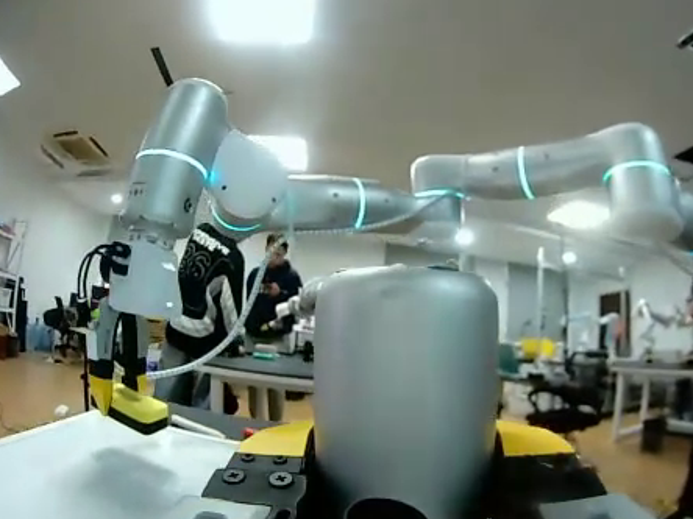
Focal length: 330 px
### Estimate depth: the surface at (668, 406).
approximately 6.3 feet

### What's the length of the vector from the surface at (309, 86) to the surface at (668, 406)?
approximately 15.0 feet

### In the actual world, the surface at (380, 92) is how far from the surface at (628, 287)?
approximately 15.6 feet

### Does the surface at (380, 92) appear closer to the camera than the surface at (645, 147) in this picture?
no

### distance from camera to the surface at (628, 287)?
approximately 12.5 feet

